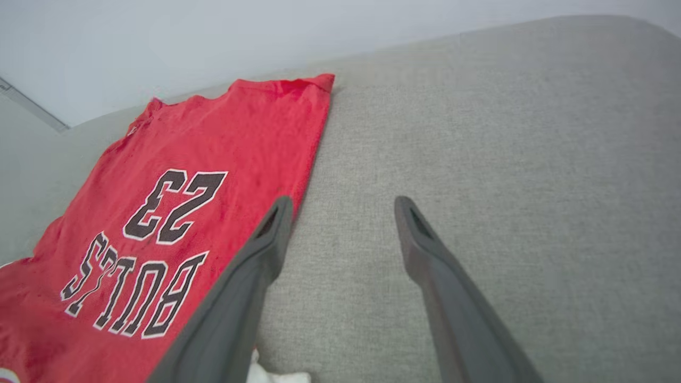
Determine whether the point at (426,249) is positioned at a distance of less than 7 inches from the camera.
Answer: yes
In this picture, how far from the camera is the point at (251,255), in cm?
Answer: 7.9
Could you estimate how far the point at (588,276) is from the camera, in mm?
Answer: 147
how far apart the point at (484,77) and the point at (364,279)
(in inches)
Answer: 9.3
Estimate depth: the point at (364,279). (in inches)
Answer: 7.0
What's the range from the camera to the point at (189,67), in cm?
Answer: 60.8
